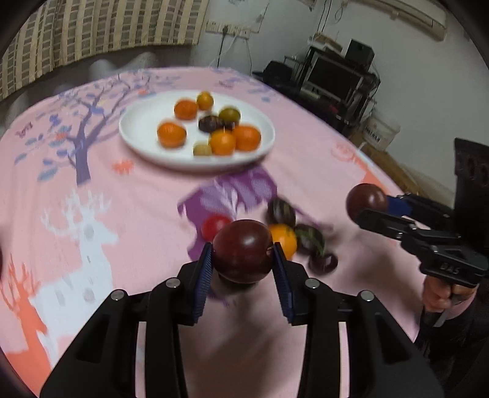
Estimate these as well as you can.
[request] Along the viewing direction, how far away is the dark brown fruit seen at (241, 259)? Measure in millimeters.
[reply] roughly 96 millimeters
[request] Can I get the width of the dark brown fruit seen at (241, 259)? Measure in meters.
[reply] roughly 0.03 meters
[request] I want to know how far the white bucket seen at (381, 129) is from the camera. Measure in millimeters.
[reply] roughly 988 millimeters
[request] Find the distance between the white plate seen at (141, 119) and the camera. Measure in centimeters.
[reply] roughly 27 centimeters
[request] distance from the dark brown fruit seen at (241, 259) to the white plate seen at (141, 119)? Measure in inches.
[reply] roughly 12 inches
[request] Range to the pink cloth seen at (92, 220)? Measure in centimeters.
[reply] roughly 15 centimeters
